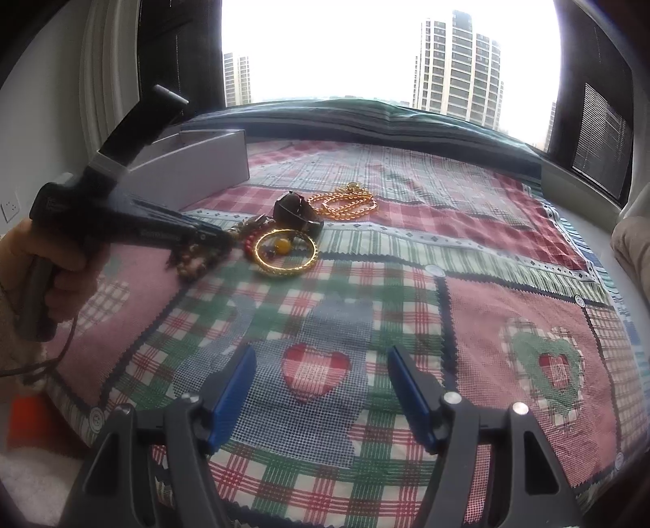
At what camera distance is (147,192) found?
322mm

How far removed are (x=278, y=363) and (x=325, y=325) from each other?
5.3 cm

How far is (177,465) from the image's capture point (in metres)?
0.04

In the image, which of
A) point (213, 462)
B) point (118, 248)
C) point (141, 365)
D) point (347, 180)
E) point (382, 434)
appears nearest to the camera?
point (213, 462)

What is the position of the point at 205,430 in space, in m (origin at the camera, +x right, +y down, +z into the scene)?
(-0.037, 0.048, 0.063)

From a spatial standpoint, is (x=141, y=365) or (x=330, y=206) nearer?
(x=141, y=365)

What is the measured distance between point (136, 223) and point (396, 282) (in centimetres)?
24.2

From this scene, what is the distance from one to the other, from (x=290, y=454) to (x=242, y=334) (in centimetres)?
11.1

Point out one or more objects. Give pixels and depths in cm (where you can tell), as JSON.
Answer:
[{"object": "box", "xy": [203, 170], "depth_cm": 39.2}, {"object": "bangle", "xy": [286, 252]}]

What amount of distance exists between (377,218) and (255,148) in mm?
544

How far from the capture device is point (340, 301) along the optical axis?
234 millimetres

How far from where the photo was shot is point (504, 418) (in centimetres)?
6.0

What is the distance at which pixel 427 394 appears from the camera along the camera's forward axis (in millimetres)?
77

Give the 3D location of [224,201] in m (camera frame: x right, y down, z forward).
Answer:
(-0.169, -0.135, 0.399)

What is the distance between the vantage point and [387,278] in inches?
9.99

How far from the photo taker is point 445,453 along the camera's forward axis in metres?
0.05

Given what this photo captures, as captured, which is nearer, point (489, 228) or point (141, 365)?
point (141, 365)

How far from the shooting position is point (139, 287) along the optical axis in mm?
247
